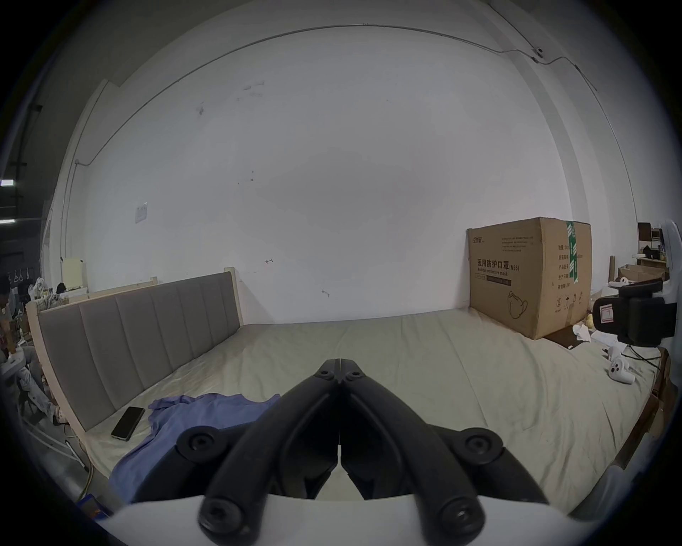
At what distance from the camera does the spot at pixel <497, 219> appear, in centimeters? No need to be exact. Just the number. 108
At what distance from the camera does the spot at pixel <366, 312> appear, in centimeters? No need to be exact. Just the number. 119
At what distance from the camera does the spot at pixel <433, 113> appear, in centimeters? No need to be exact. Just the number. 102
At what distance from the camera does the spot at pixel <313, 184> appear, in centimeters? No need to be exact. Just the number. 113
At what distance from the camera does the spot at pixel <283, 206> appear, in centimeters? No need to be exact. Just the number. 115
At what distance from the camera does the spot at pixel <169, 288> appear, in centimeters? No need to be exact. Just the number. 64
